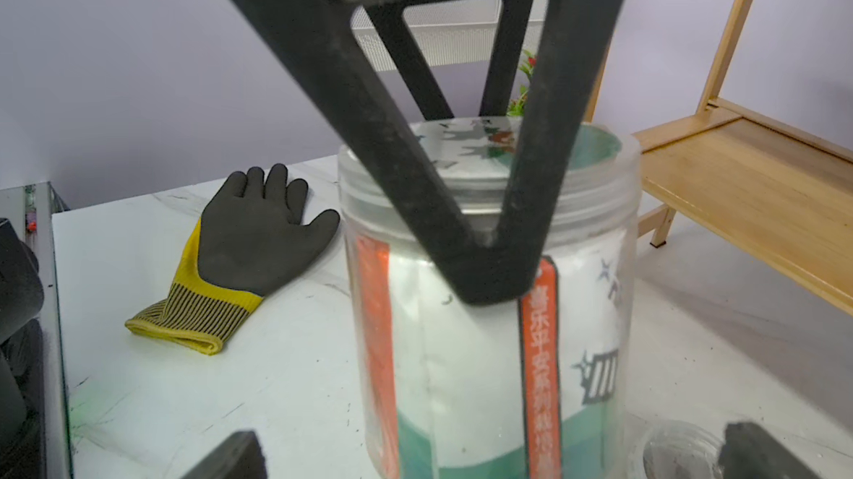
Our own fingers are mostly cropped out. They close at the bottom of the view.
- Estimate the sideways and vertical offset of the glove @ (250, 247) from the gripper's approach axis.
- left 228 millimeters and down 172 millimeters
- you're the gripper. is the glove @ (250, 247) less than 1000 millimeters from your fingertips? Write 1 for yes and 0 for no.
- 1
